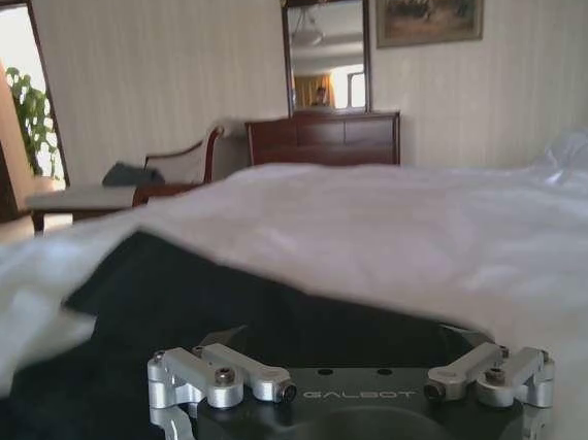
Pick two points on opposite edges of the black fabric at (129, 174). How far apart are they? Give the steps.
True size: about 45.2 cm
Edge pixels: (106, 174), (161, 174)
Apparent size = 161 - 106 = 55 px
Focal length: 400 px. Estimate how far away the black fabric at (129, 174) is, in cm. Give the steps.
Depth = focal length * true size / apparent size = 400 * 45.2 / 55 = 328.7 cm
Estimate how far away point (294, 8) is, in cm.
316.8
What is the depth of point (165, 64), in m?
3.518
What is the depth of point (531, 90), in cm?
306.6
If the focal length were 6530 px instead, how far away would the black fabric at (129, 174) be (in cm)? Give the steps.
Depth = focal length * true size / apparent size = 6530 * 45.2 / 55 = 5366.5 cm
